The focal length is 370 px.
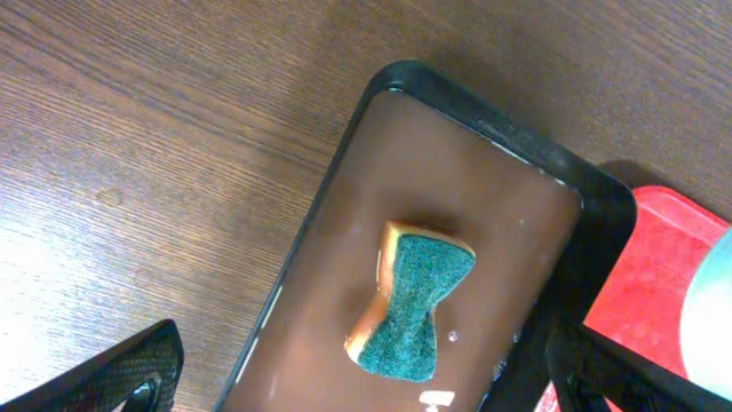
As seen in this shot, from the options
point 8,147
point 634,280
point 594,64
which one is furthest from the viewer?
point 634,280

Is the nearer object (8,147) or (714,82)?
(8,147)

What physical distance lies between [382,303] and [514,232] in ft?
0.342

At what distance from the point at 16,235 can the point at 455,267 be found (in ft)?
0.825

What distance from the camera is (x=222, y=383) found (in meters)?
0.239

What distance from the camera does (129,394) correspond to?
7.6 cm

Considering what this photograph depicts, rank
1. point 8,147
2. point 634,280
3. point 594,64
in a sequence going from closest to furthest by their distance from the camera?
point 8,147 < point 594,64 < point 634,280

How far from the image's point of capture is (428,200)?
243 millimetres

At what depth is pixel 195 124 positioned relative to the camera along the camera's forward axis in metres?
0.214

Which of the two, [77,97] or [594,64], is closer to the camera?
[77,97]

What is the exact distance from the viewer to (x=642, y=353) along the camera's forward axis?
29.4cm

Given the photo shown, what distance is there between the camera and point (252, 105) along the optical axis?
0.717 ft

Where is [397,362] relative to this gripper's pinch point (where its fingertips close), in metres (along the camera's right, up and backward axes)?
(0.019, -0.062, -0.133)

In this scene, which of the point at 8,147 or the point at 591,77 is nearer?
the point at 8,147

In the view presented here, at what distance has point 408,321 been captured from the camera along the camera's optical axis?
225 millimetres

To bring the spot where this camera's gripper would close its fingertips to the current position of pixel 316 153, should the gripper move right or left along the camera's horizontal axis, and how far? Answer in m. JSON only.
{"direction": "left", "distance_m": 0.031}

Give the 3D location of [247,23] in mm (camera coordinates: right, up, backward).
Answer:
(-69, 105, -212)

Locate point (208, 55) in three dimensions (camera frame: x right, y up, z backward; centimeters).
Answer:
(-9.1, 8.6, -21.1)

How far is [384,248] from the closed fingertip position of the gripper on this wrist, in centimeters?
14.2

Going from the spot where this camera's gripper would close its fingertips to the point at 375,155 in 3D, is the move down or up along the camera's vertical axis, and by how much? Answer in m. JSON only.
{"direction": "up", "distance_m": 0.066}

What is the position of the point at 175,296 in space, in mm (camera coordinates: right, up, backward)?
(-118, -55, -226)

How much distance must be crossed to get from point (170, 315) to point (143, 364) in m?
0.169

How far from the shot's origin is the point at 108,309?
22.0cm

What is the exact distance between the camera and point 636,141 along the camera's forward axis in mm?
268

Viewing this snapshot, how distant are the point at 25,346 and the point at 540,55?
36.6 cm

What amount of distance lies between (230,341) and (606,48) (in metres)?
0.320

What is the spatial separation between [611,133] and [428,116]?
14.0 centimetres
